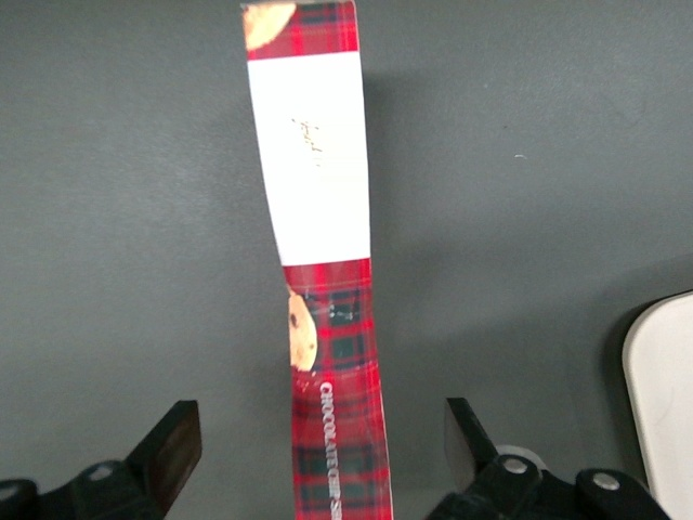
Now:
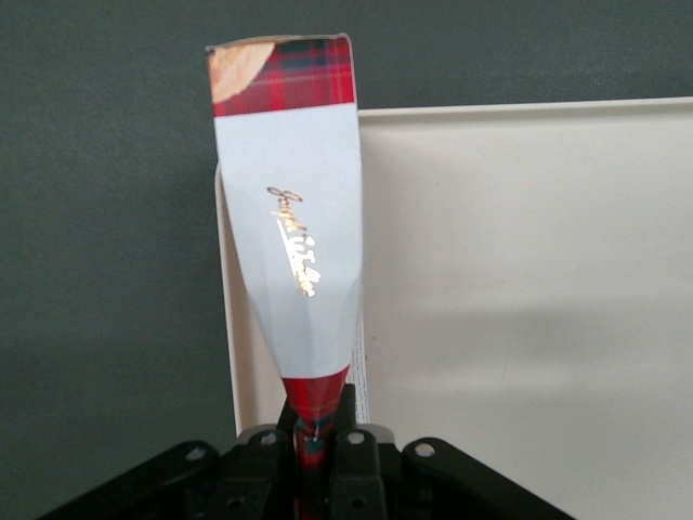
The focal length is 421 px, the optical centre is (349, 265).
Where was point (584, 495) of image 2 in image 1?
out of view
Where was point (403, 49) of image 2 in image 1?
out of view
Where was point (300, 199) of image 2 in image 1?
moved
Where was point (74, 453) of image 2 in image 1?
out of view
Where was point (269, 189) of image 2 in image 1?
moved
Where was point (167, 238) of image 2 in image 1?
[574, 409]
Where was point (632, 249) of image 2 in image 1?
out of view
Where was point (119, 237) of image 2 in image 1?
[535, 417]
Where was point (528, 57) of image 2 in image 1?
out of view
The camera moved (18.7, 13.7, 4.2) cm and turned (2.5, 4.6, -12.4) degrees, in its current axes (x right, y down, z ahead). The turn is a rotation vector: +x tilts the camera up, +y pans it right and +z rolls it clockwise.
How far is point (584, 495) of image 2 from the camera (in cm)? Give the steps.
In image 1: out of view, so can't triangulate
Depth ~ 24.0 cm
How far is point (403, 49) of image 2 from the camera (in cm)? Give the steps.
In image 1: out of view, so can't triangulate
Depth ~ 21.3 cm
